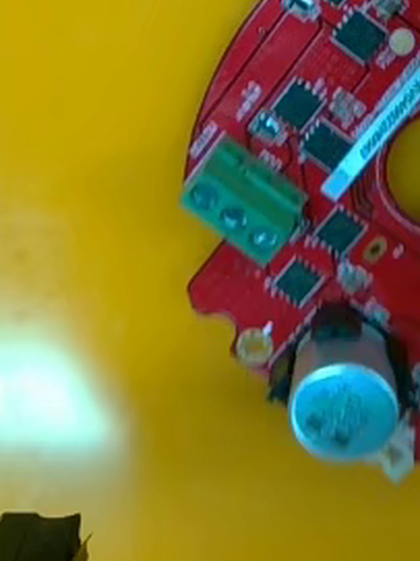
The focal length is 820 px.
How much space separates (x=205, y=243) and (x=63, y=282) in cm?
2.5

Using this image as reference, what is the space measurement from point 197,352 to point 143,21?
58 millimetres

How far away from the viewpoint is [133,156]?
0.126 metres

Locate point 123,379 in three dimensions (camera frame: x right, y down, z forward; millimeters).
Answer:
(-15, 17, 147)

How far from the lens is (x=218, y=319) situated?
0.140 meters

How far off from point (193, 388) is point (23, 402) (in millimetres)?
30

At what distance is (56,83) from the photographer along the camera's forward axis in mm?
120

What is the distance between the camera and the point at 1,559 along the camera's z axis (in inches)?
3.88

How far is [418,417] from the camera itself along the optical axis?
138 millimetres

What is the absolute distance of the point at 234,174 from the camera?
120mm

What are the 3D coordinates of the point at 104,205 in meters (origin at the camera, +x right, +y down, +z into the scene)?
(-0.017, -0.012, 0.130)

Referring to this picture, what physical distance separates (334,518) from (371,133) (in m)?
0.080

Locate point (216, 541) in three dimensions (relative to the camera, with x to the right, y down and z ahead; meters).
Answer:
(0.002, 0.049, 0.166)

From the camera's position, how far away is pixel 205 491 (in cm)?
16.0

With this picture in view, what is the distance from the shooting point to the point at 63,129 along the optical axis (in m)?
0.124

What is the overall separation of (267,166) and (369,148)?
0.015 m

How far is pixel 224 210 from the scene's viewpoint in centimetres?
12.1
